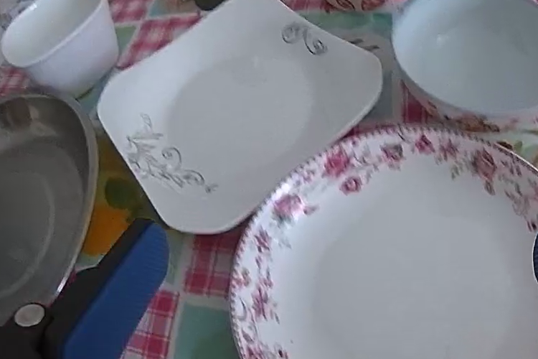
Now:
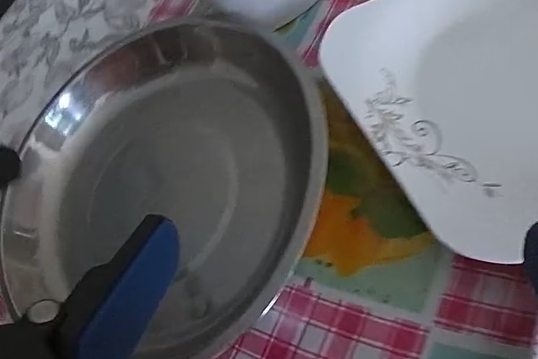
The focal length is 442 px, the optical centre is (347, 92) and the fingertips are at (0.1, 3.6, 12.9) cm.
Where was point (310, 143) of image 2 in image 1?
[88, 175]
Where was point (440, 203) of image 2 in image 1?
[172, 203]
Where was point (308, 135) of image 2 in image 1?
[87, 169]
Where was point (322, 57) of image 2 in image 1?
[99, 112]
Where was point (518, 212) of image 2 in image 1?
[226, 203]
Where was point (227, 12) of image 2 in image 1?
[40, 86]
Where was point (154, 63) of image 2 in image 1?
out of view
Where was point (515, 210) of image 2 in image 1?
[224, 201]
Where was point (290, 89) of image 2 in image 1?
[81, 138]
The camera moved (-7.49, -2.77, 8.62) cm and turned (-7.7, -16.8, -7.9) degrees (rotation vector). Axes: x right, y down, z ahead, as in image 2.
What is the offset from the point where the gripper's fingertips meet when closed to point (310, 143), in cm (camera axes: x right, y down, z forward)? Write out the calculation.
Same point in image 1: (88, 175)
Lens distortion: too large to triangulate
Estimated depth ≈ 20.5 cm
Right of the camera = (x − centre x) × depth ÷ focal length = (310 − 347) × 20.5 ÷ 442 = -1.7 cm
Down from the camera = (y − centre y) × depth ÷ focal length = (143 − 92) × 20.5 ÷ 442 = 2.4 cm
From the fingertips = (right, down, depth) − fingertips = (-1.7, 2.4, 20.5) − (0.1, 3.6, 12.9) = (-1.8, -1.2, 7.6) cm
Between the fingers? no
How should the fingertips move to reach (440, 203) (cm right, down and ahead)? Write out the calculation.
Same point in image 1: (172, 203)
Lens distortion: too large to triangulate
Estimated depth ≈ 17.8 cm
Right of the camera ≈ 3.9 cm
Down from the camera ≈ 4.7 cm
From the fingertips = (right, down, depth) − fingertips = (3.9, 4.7, 17.8) − (0.1, 3.6, 12.9) = (3.8, 1.1, 4.9) cm
Between the fingers? no
